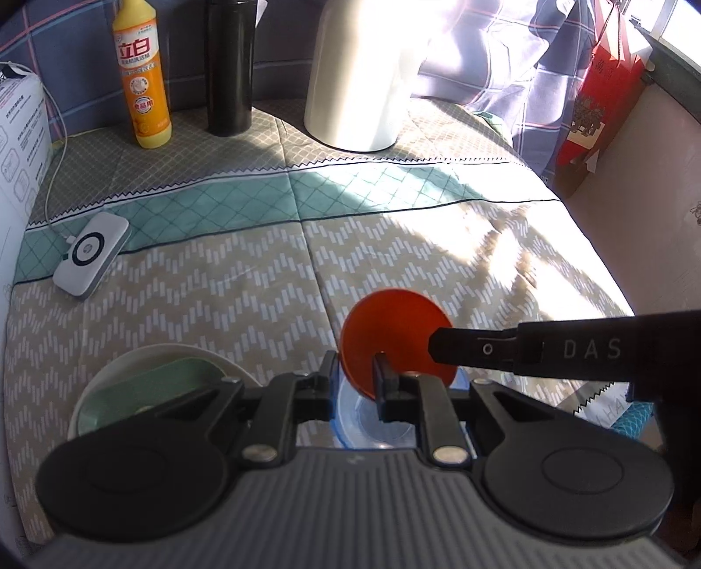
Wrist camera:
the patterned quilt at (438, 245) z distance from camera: 0.361 metres
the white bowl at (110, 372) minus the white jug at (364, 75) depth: -0.145 metres
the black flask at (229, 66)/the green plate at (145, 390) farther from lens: The black flask
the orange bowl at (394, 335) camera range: 0.173 metres
